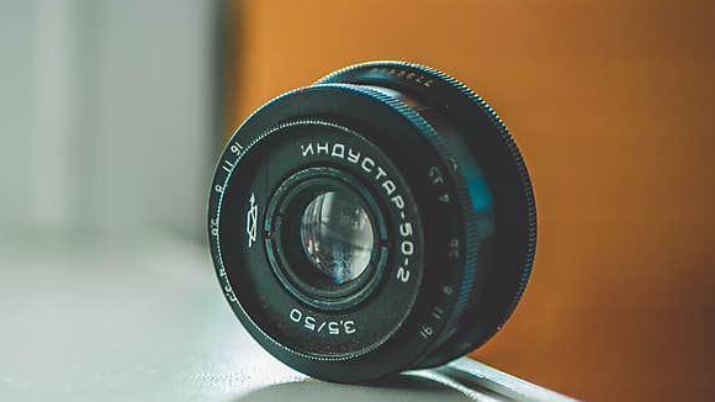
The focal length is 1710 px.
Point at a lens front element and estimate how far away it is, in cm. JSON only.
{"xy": [337, 236], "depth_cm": 30.4}
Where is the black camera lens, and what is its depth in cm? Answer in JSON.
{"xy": [372, 223], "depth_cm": 29.2}
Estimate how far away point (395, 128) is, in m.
0.285
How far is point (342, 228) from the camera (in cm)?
30.2
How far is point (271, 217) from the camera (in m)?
0.309
